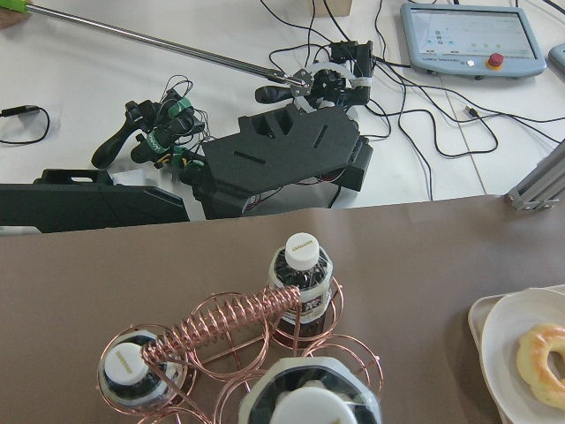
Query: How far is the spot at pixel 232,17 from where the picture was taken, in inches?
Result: 37.5 in.
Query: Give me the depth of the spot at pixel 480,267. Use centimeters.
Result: 58.7 cm.
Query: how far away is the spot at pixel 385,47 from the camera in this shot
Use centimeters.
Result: 93.5 cm.
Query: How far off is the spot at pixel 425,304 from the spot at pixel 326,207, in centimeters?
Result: 25.3 cm.
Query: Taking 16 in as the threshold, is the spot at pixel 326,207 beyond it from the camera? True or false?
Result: True.
